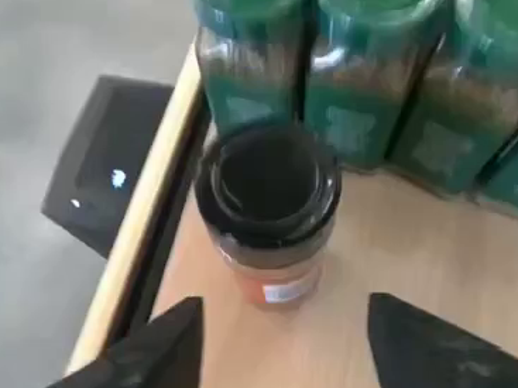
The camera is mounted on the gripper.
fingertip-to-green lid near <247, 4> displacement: Left by 1 centimeter, up by 8 centimeters, forward by 7 centimeters
